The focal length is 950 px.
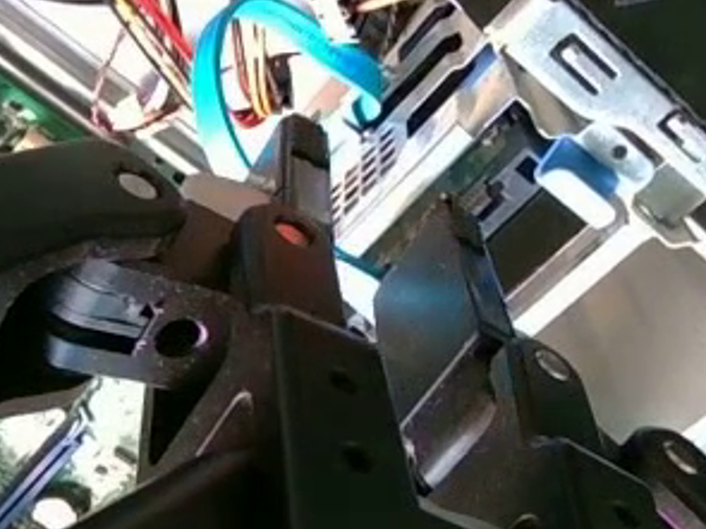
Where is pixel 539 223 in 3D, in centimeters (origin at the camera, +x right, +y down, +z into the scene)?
(3.8, -0.8, 19.8)

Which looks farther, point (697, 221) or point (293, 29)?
point (293, 29)

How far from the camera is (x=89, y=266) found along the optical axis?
105mm

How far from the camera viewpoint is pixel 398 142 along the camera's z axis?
22.9 cm

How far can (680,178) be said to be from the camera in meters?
0.192

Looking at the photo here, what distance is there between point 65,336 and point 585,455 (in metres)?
0.060

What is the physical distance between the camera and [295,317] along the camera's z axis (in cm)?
10.0

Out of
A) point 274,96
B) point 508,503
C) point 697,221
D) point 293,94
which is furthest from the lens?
point 293,94

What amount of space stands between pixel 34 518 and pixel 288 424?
38.5cm

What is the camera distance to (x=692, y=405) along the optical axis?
0.745 feet

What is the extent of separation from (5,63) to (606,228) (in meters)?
0.229

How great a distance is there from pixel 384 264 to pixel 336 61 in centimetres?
5.4

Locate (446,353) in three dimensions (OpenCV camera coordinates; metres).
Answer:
(0.013, 0.012, 0.132)

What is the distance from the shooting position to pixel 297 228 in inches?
5.00

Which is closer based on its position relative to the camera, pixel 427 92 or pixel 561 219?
pixel 561 219

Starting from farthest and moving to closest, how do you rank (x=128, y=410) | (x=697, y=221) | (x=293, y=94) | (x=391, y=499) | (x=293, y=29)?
1. (x=128, y=410)
2. (x=293, y=94)
3. (x=293, y=29)
4. (x=697, y=221)
5. (x=391, y=499)

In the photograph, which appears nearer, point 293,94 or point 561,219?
point 561,219

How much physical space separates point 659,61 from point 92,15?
0.746ft

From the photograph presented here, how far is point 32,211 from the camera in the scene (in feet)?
0.321

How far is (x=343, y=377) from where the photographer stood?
9.5cm

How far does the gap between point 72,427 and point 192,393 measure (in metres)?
0.307

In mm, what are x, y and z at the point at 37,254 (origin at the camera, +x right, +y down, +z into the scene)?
(-32, -1, 95)

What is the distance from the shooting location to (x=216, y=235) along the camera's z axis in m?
0.120
